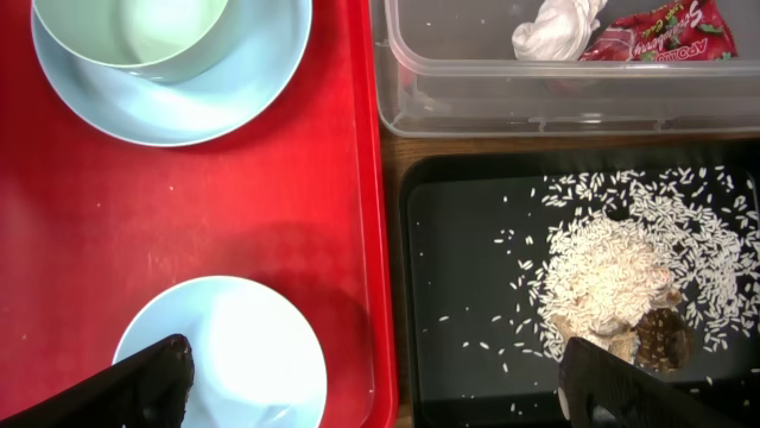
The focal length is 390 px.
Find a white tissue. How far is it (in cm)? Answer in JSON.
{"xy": [558, 30], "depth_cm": 24.2}
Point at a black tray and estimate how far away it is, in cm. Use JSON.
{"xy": [475, 275], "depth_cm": 26.1}
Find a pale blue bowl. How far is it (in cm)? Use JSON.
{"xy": [226, 357], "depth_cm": 24.8}
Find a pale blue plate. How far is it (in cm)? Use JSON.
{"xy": [238, 101], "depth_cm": 26.9}
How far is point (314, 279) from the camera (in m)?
0.258
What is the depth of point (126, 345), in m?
0.203
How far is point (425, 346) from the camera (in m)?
0.255
